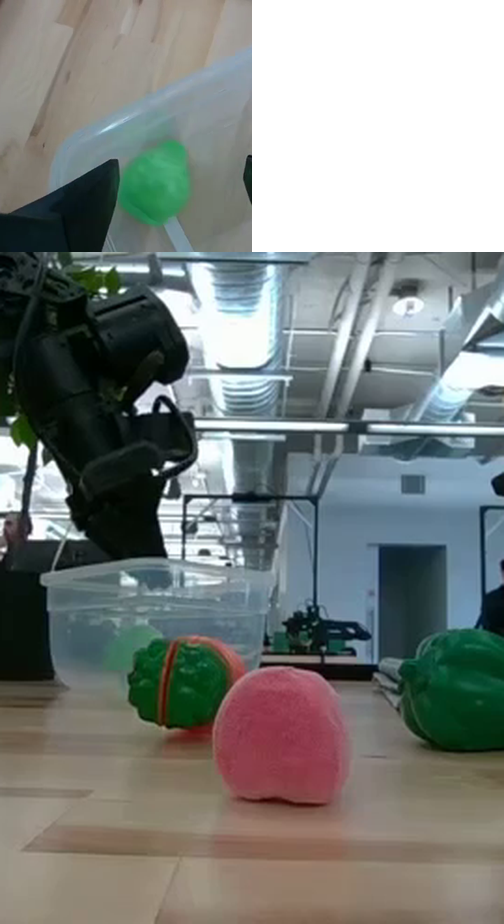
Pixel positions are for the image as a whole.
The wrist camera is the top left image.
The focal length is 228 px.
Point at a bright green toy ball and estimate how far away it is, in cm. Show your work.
Location: (153, 183)
Edges: (135, 159), (182, 207)
Span in pixels = √((182 - 135)² + (207 - 159)²) = 67 px
True span ≈ 4.6 cm
Depth = focal length · true span / span in pixels = 228 · 4.6 / 67 = 15.7 cm
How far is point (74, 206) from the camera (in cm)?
6.3
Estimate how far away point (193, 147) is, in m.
0.20
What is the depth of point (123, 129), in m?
0.20
